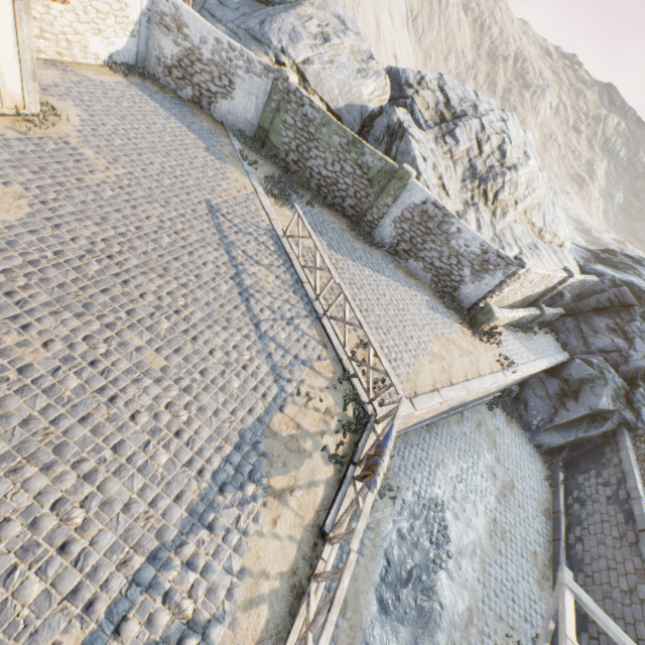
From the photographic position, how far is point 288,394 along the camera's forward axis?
7484 millimetres

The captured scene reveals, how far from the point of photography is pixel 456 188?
17484mm

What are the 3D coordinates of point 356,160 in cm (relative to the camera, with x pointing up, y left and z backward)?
(676, -141, -1348)

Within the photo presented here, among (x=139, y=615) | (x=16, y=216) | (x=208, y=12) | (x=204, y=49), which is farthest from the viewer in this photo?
(x=208, y=12)

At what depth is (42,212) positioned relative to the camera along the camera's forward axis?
286 inches

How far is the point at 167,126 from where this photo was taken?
12.2 metres

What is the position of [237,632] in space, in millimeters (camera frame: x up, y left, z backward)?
(-4414, 1213, -4594)

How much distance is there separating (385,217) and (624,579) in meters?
15.5

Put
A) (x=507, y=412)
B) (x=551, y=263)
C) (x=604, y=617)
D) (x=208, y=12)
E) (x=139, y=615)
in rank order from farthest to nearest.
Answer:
(x=551, y=263) → (x=507, y=412) → (x=208, y=12) → (x=604, y=617) → (x=139, y=615)

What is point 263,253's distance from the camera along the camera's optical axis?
10.3m

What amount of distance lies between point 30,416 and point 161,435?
188cm

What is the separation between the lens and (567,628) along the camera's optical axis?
25.0 feet

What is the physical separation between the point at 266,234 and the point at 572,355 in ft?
57.9

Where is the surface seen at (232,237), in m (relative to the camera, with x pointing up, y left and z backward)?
(2.65, 2.80, -10.02)

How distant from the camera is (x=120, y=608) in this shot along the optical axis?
4.20 metres

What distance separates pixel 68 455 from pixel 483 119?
987 inches

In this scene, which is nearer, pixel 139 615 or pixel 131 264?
pixel 139 615

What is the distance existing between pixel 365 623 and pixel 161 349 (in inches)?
339

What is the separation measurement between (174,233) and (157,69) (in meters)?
10.3

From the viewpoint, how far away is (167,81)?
14.1m

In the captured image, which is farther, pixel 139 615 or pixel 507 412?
pixel 507 412

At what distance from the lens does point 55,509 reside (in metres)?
4.46

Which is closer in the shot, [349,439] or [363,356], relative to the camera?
[349,439]
